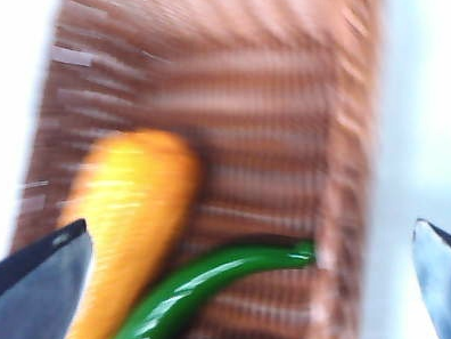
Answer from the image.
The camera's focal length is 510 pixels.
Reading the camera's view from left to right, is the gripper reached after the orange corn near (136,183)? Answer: yes
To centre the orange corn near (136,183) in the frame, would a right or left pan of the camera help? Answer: left
